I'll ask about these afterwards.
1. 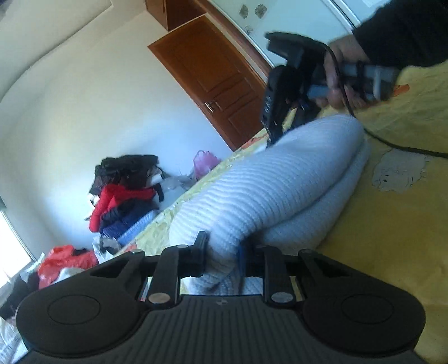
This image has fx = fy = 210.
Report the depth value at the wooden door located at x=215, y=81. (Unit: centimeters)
232 centimetres
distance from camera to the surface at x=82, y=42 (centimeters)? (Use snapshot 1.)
189 centimetres
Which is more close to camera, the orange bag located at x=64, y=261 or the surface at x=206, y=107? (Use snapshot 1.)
The orange bag located at x=64, y=261
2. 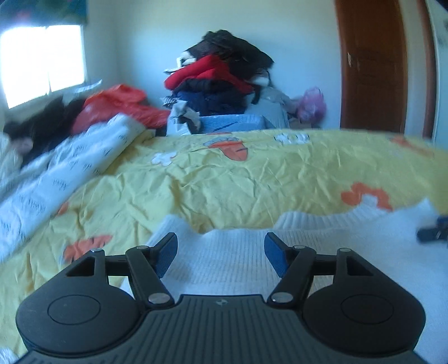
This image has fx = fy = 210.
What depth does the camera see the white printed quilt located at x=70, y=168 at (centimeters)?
35 centimetres
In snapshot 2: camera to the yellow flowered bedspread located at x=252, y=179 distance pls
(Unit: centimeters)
36 centimetres
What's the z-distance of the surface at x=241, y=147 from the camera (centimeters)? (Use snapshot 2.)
47 centimetres
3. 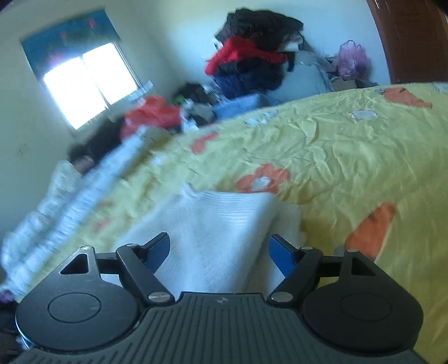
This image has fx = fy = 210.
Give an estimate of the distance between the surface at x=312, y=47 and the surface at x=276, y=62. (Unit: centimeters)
60 centimetres
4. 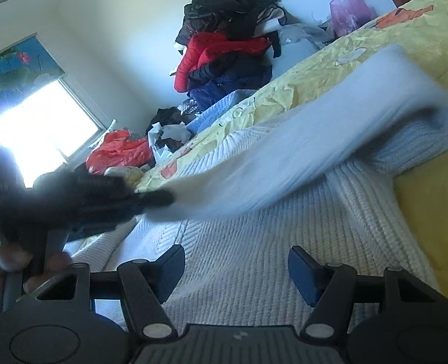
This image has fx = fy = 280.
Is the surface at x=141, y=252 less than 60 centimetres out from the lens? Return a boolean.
True
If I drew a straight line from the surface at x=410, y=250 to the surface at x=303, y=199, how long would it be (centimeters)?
10 centimetres
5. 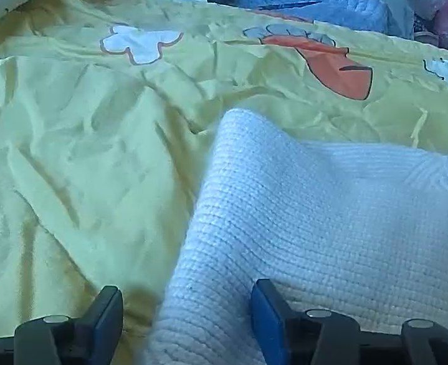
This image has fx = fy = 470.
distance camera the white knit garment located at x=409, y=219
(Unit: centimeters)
19 centimetres
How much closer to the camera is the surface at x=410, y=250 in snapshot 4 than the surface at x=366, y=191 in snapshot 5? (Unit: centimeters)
11 centimetres
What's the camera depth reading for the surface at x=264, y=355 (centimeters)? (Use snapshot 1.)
4 centimetres
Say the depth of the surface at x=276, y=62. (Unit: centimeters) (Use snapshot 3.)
142 centimetres
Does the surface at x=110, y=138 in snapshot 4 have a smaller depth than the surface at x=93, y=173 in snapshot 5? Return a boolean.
False
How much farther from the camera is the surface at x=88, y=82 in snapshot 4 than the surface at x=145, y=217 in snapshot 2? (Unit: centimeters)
225 centimetres
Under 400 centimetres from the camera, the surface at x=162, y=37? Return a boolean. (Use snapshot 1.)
True
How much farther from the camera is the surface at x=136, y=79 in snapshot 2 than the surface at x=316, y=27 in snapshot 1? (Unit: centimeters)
147 centimetres
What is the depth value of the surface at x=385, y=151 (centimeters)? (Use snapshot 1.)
16 centimetres
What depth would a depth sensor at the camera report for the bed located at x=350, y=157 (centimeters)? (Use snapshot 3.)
28 centimetres
